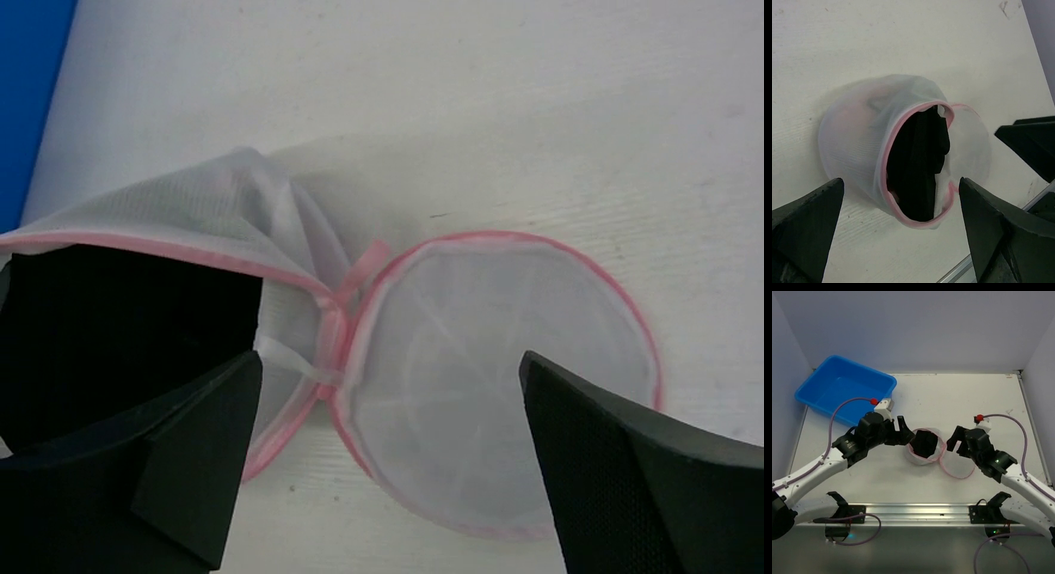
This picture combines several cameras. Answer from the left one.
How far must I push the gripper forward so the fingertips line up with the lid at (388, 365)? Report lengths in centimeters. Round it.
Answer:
Around 6cm
